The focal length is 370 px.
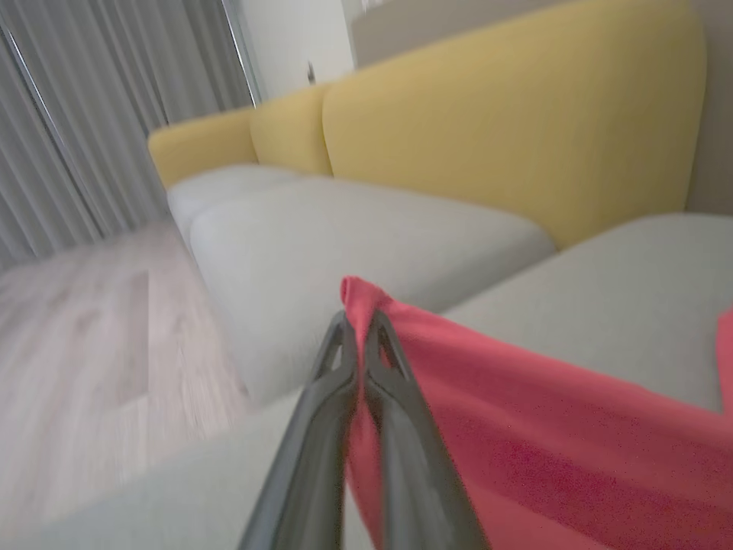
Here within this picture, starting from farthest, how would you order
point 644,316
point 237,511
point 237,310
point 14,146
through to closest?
point 14,146
point 237,310
point 644,316
point 237,511

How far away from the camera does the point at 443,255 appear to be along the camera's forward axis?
24.57 inches

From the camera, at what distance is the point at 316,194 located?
1.14m

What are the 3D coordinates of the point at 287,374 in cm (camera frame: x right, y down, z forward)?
(-10.7, 13.6, 50.1)

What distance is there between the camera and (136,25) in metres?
2.68

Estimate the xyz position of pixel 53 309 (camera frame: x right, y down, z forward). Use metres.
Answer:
(-1.523, 0.167, 1.738)

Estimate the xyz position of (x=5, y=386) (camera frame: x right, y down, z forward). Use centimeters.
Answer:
(-122.5, 37.9, 118.0)

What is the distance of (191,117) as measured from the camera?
3023 mm

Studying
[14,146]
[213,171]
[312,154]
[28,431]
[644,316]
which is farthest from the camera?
[14,146]

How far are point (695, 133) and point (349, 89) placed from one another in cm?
94.5

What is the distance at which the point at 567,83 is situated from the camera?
618mm

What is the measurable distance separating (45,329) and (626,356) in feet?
6.67

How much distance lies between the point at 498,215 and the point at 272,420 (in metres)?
0.60

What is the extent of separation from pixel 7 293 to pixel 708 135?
3170 mm

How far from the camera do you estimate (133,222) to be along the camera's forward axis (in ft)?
9.93

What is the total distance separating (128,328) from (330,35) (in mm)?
1560

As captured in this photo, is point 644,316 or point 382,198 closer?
point 644,316

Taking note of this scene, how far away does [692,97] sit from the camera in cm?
64.5

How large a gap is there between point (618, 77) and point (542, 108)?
119 mm

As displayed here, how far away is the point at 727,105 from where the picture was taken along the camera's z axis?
0.66m

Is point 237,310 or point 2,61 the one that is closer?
point 237,310

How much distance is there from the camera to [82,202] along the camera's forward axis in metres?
2.82

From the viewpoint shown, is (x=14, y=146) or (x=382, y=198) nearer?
(x=382, y=198)
